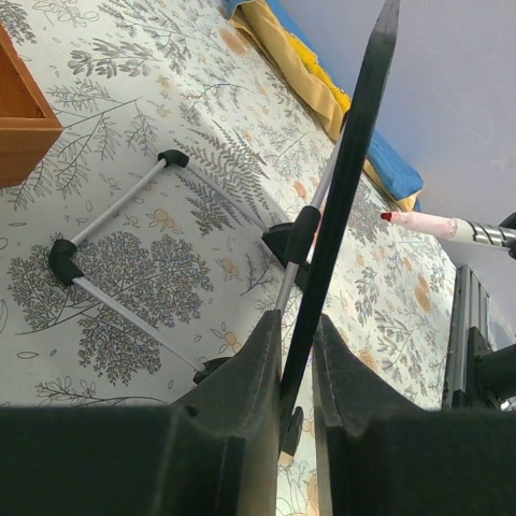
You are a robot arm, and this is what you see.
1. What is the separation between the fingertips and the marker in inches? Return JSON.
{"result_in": 3.4}
